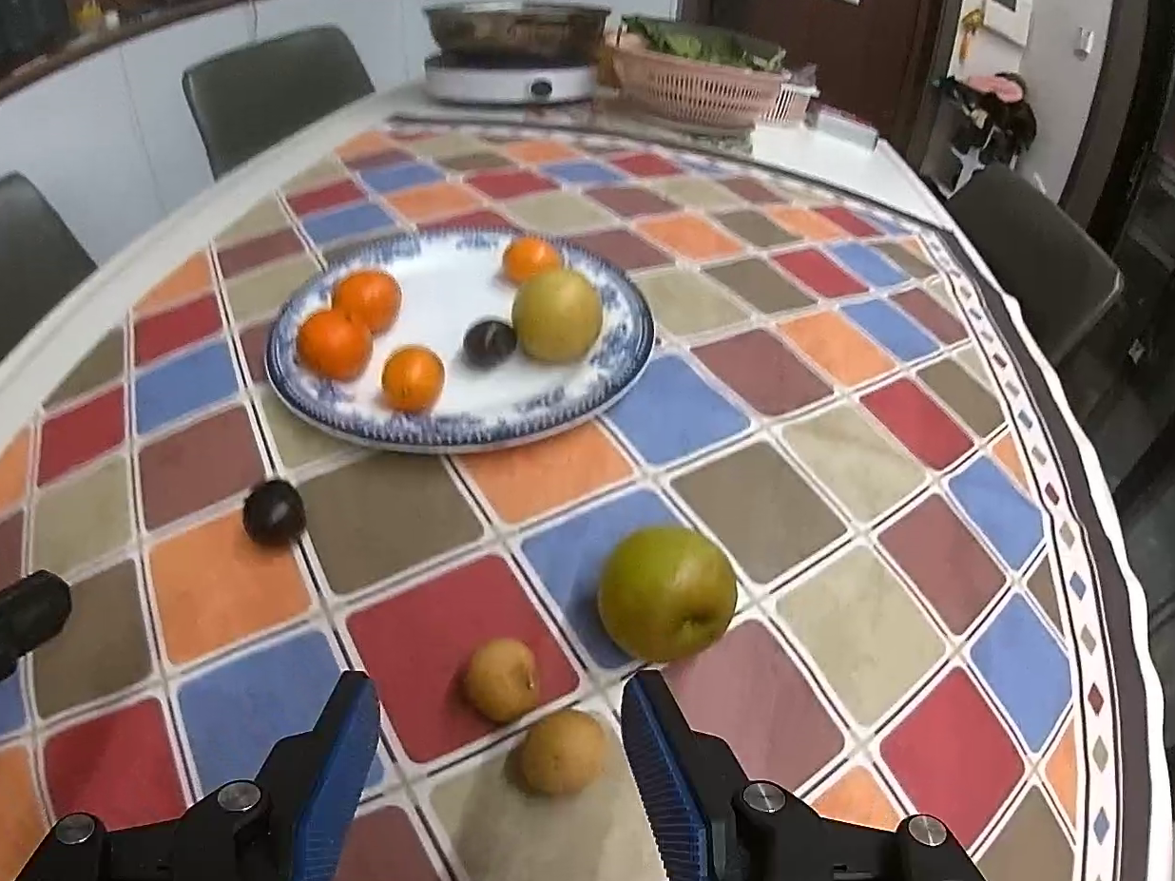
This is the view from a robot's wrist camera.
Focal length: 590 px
How wide is the green pear where the fingers would close on it? -> 2 inches
Checking: how far is the dark plum from my camera right now? -> 9 inches
checking depth order, the green pear or the blue-rimmed white plate nearer the camera? -> The green pear
how far away is the blue-rimmed white plate at [626, 349] from the dark plum at [274, 512] -> 8 inches
